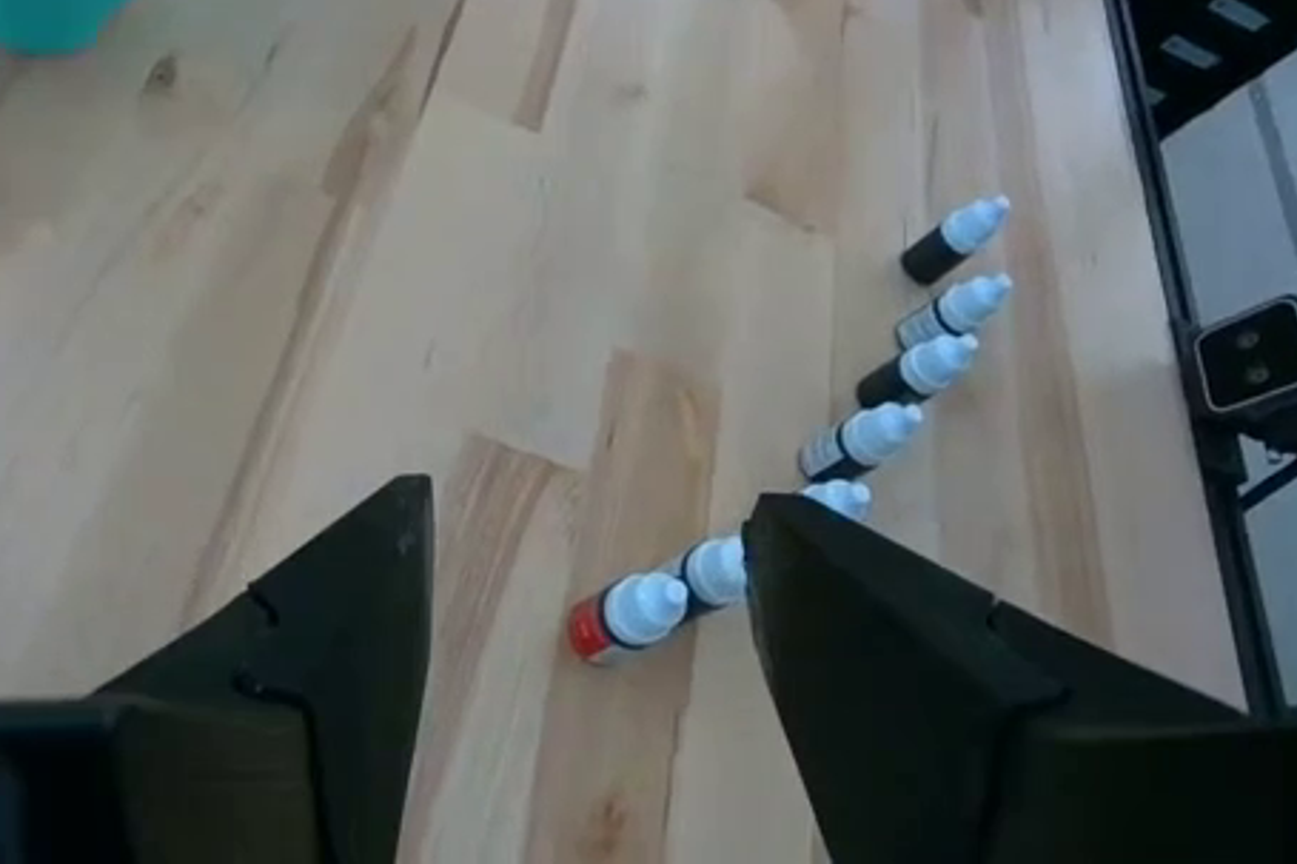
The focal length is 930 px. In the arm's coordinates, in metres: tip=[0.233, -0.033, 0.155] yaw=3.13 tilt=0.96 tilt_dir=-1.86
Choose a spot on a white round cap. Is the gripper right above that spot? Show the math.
White round cap: pixel (642, 608)
Going straight down, the gripper lands at: (333, 738)
Error right in the image ≈ 0.069 m
Error up in the image ≈ 0.030 m
Image right, in the arm's axes = (cos(yaw), sin(yaw)) = (cos(3.13), sin(3.13)) = (-1.000, 0.012)
Image up, in the arm's axes = (-sin(yaw), cos(yaw)) = (-0.012, -1.000)
Move = error right × image right + error up × image up = 0.069 × (-1.000, 0.012) + 0.030 × (-0.012, -1.000) = (-0.069, -0.029) m
New position = tip + move = (0.233, -0.033) + (-0.069, -0.029) = (0.164, -0.062) m
Distance to move = √((-0.069)² + (-0.029)²) = 0.075 m
Lined up (within 0.02 m)? 0.075 ≥ 0.02, so no
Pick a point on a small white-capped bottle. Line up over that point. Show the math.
Small white-capped bottle: pixel (853, 446)
Going straight down, the gripper lands at: (333, 738)
Error right in the image ≈ 0.152 m
Error up in the image ≈ 0.093 m
Image right, in the arm's axes = (cos(yaw), sin(yaw)) = (cos(3.13), sin(3.13)) = (-1.000, 0.012)
Image up, in the arm's axes = (-sin(yaw), cos(yaw)) = (-0.012, -1.000)
Move = error right × image right + error up × image up = 0.152 × (-1.000, 0.012) + 0.093 × (-0.012, -1.000) = (-0.153, -0.091) m
New position = tip + move = (0.233, -0.033) + (-0.153, -0.091) = (0.080, -0.124) m
Distance to move = √((-0.153)² + (-0.091)²) = 0.178 m
Lined up to begin with (within 0.02 m)? 0.178 ≥ 0.02, so no
